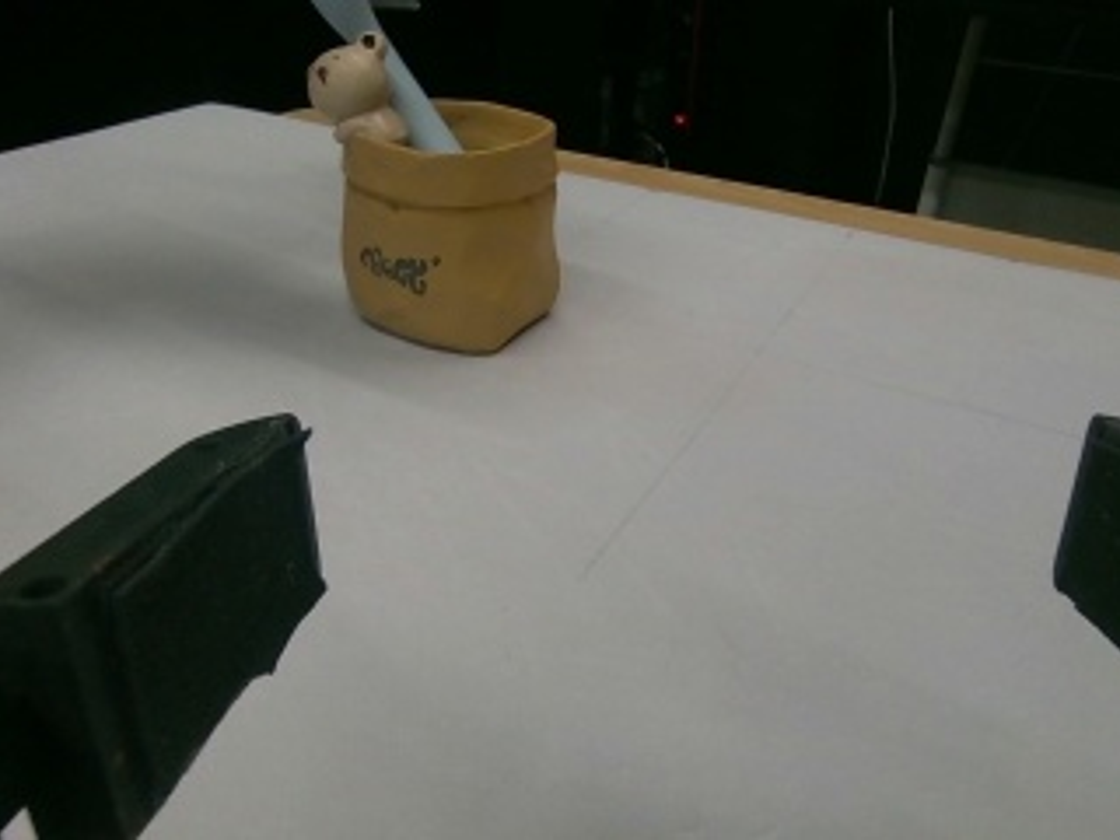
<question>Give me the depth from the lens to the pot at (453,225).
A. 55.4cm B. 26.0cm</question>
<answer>B. 26.0cm</answer>
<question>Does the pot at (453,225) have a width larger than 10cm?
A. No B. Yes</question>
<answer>A. No</answer>
